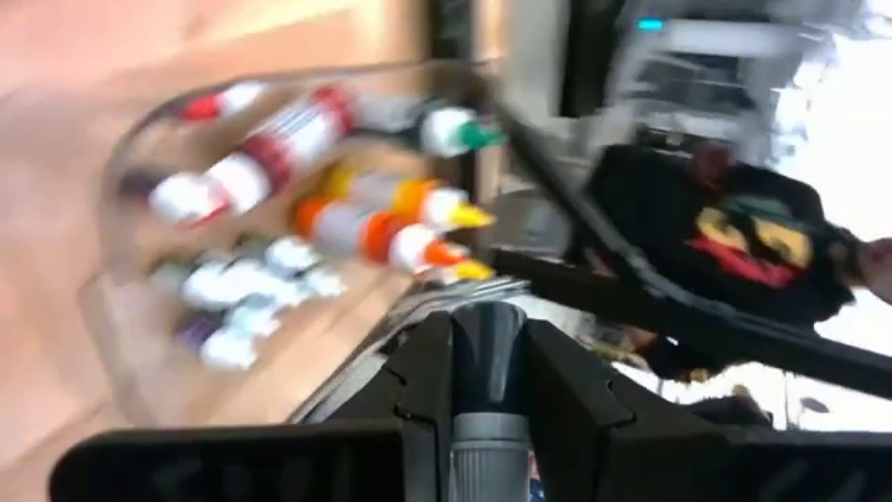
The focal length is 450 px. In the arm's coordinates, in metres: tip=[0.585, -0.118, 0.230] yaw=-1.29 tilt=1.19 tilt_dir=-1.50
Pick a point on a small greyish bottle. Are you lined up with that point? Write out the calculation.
Small greyish bottle: at (489, 419)
Spot straight below the gripper: (8, 208)
Gap right in the image: about -0.028 m (as if seen from straight overhead; perspective puts the point's pixel right of the landing spot)
Gap up in the image: about 0.005 m (as if seen from straight overhead; perspective puts the point's pixel below the landing spot)
Image right, in the arm's axes = (cos(yaw), sin(yaw)) = (cos(-1.29), sin(-1.29)) = (0.277, -0.961)
Image up, in the arm's axes = (-sin(yaw), cos(yaw)) = (0.961, 0.277)
Move = gap right * image right + gap up * image up = -0.028 * (0.277, -0.961) + 0.005 * (0.961, 0.277) = (-0.003, 0.028) m
New position = tip + move = (0.585, -0.118) + (-0.003, 0.028) = (0.582, -0.090) m
Length of the move = sqrt((-0.003)^2 + 0.028^2) = 0.028 m
Lined up (within 0.02 m)? 0.028 >= 0.02, so no
